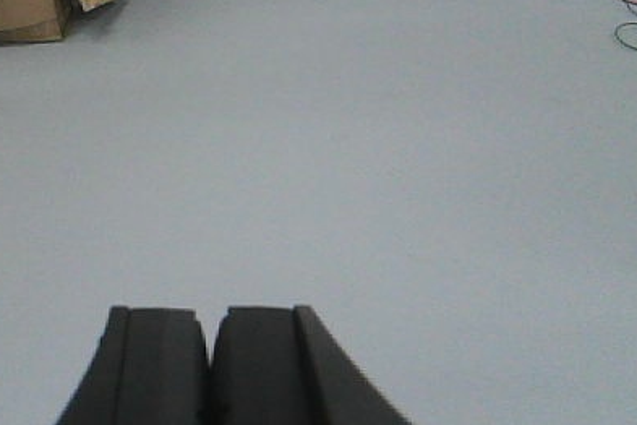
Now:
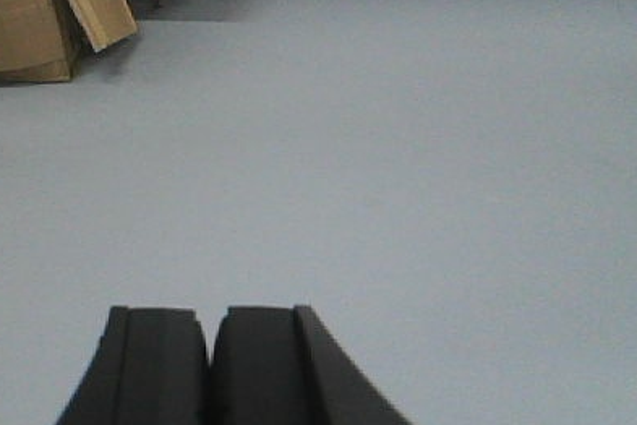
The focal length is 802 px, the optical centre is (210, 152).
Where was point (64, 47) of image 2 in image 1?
[55, 8]
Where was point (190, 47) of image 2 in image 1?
[173, 9]
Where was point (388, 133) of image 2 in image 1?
[355, 80]
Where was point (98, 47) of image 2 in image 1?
[87, 7]
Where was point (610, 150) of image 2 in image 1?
[556, 90]
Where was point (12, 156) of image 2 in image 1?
[10, 105]
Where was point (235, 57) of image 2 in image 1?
[215, 17]
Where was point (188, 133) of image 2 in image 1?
[173, 83]
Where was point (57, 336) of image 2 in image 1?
[58, 253]
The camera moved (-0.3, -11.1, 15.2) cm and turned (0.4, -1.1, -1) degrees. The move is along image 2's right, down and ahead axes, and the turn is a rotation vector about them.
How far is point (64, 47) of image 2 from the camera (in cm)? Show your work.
In image 1: (55, 8)
Lens distortion: small
Corrected for the turn = (55, 8) rotated by (-0.4, 1.1, 1) degrees = (74, 12)
Parallax in y = 12 - 47 = -35 px
Pixels from centre = 12 - 152 = -140 px
Depth = (focal length · move down - pixels from centre · move ahead) / parallax = (802 · (-11.1) - (-140) · 15.2) / (-35) = (-8902.2 - (-2128)) / (-35) = -6774.2 / (-35) = 193.5 cm
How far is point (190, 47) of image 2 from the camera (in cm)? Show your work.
In image 1: (173, 9)
Lens distortion: small
Corrected for the turn = (173, 9) rotated by (-0.4, 1.1, 1) degrees = (191, 14)
Parallax in y = 14 - 47 = -33 px
Pixels from centre = 14 - 152 = -138 px
Depth = (focal length · move down - pixels from centre · move ahead) / parallax = (802 · (-11.1) - (-138) · 15.2) / (-33) = (-8902.2 - (-2097.6)) / (-33) = -6804.6 / (-33) = 206.2 cm
